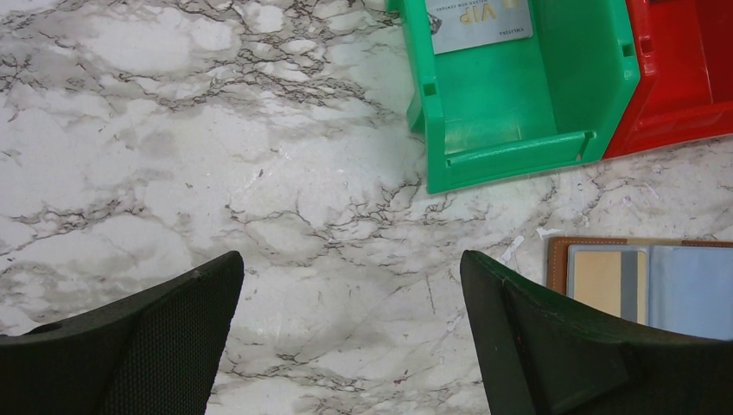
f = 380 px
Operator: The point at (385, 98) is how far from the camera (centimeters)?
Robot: 28.3 centimeters, roughly.
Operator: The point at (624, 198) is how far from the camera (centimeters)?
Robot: The point at (624, 198) sits about 28.3 centimeters away.
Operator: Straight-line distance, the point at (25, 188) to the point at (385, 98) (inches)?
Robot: Straight line: 11.1 inches.
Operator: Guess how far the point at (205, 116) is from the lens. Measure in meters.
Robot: I'd estimate 0.283 meters.
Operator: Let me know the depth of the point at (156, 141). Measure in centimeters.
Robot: Around 28.3 centimeters.
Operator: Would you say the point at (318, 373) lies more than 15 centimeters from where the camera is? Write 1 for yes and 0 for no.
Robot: 1
